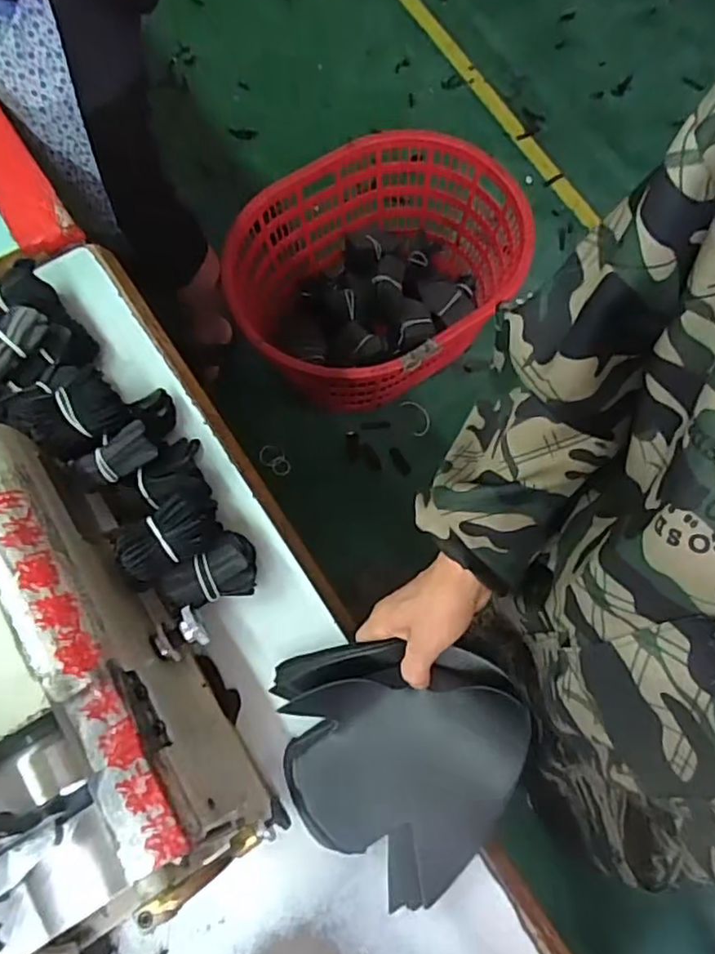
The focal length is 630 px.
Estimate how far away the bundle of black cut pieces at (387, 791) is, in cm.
48.6
